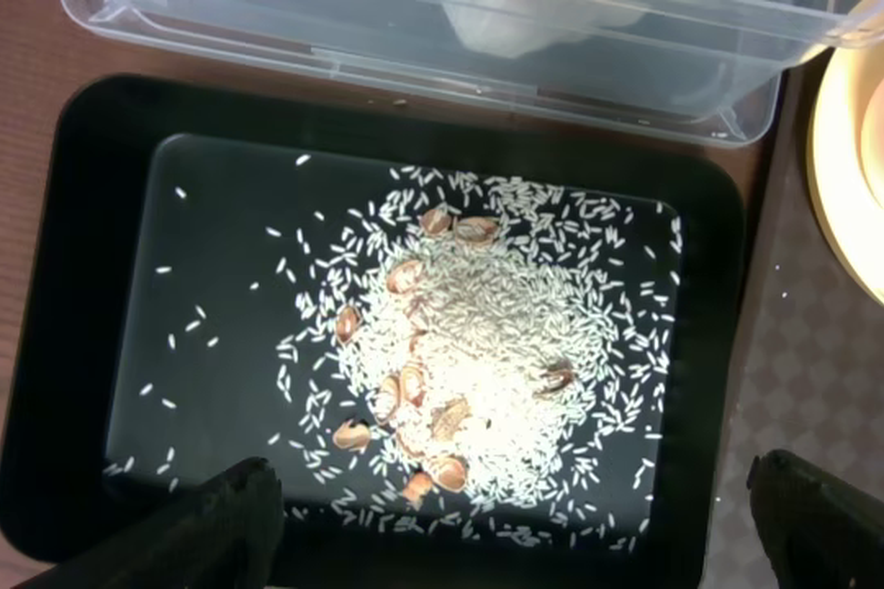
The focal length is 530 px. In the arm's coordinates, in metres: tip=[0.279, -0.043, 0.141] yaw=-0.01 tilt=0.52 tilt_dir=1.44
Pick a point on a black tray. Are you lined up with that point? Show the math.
Black tray: pixel (61, 509)
Where the gripper would land: (485, 389)
Offset right in the image ≈ -0.172 m
Offset up in the image ≈ -0.049 m
Image right, in the arm's axes = (cos(yaw), sin(yaw)) = (cos(-0.01), sin(-0.01)) = (1.000, -0.010)
Image up, in the arm's axes = (-sin(yaw), cos(yaw)) = (0.010, 1.000)
Move = offset right × image right + offset up × image up = -0.172 × (1.000, -0.010) + (-0.049) × (0.010, 1.000) = (-0.172, -0.047) m
Target = tip + move = (0.279, -0.043) + (-0.172, -0.047) = (0.107, -0.090) m
Distance to move = √((-0.172)² + (-0.047)²) = 0.178 m
Lined up (within 0.02 m)? 0.178 ≥ 0.02, so no
